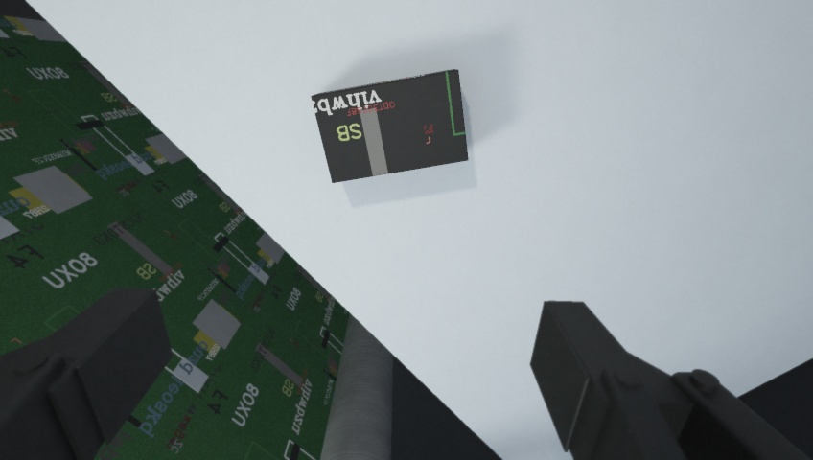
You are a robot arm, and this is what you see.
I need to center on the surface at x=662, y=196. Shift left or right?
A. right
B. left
A
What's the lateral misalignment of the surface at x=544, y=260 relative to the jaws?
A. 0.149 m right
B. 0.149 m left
A
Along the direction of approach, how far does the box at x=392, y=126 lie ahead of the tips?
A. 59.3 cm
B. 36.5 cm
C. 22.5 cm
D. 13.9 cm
C
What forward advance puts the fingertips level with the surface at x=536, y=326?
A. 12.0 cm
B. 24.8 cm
B
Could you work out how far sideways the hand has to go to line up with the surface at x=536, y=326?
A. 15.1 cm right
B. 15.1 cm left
A
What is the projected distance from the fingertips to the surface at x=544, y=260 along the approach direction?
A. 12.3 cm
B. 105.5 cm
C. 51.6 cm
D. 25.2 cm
D
